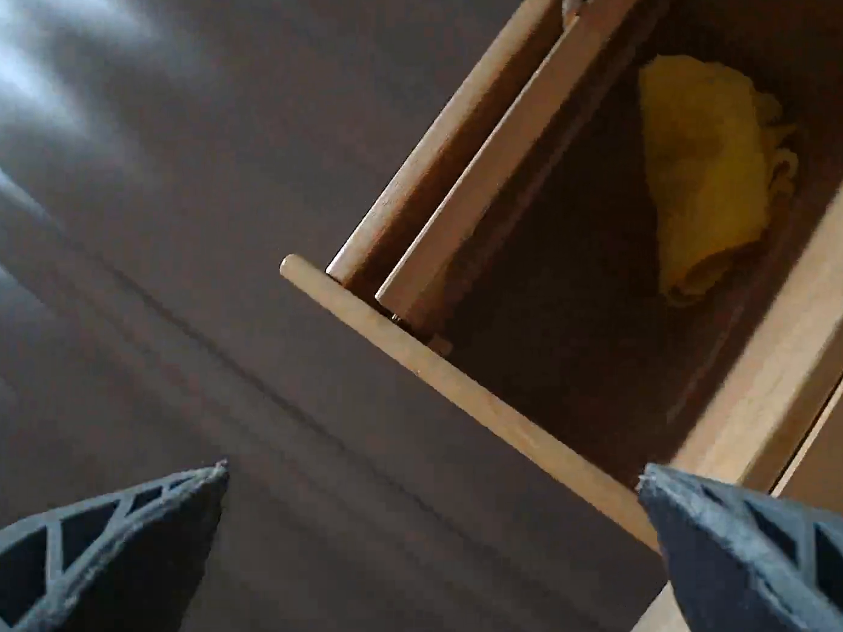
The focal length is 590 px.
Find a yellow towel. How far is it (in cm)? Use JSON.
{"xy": [720, 165], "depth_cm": 36.8}
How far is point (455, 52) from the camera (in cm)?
113.2
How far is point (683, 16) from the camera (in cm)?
51.3
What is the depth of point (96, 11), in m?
1.228
